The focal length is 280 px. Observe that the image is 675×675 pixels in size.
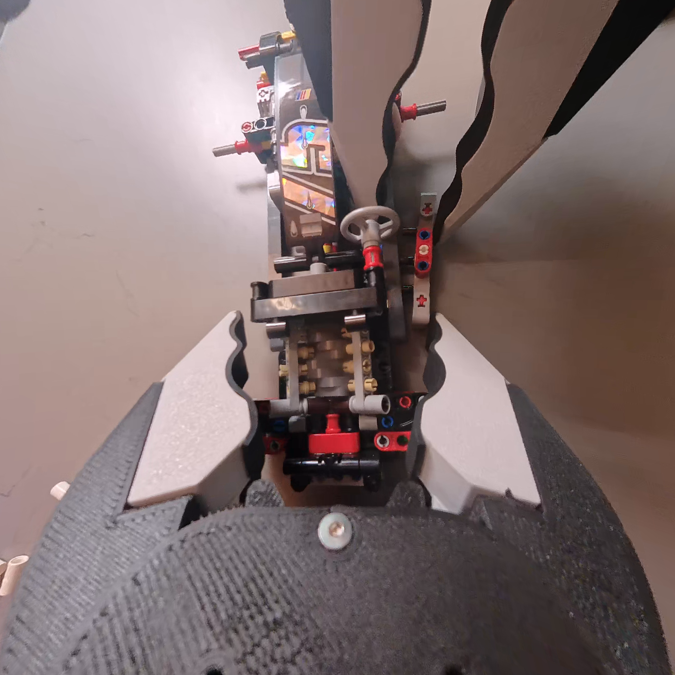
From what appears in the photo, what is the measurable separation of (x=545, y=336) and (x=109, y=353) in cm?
25.1

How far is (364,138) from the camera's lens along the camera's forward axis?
0.338ft

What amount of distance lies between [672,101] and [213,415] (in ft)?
0.88

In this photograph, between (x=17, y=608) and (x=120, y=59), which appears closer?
(x=17, y=608)

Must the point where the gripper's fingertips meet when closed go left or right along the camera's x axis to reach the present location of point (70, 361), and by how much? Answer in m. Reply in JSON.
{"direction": "left", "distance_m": 0.172}

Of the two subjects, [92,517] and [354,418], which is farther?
[354,418]

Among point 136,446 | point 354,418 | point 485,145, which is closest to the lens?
point 136,446

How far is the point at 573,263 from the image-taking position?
14.6cm

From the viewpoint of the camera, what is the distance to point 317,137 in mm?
119

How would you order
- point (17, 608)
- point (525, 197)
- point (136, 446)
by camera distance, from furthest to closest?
point (525, 197), point (136, 446), point (17, 608)

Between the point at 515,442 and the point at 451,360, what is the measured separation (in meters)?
0.03

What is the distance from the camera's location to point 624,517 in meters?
0.12

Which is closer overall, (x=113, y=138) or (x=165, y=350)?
(x=165, y=350)

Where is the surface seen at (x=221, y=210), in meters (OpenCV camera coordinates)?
(-0.075, -0.082, 0.184)

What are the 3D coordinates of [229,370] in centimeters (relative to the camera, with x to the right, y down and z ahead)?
(-3.5, 1.1, 9.3)

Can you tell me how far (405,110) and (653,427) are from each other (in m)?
0.20

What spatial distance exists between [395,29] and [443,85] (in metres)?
0.13

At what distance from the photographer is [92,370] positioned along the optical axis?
178 mm

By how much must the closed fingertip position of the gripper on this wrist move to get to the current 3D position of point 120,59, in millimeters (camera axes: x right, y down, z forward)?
(-168, -201, 67)

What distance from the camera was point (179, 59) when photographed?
0.21 meters

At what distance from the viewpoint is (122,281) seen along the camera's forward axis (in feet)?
0.61

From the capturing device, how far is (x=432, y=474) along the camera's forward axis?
0.07 meters

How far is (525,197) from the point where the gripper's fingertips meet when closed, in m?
0.12

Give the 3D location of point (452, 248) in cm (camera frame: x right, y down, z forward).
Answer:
(6.4, -4.9, 15.7)

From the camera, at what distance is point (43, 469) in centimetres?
17.2

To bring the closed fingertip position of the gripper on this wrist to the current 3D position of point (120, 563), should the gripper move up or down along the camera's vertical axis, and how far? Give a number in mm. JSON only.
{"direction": "down", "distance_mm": 54}
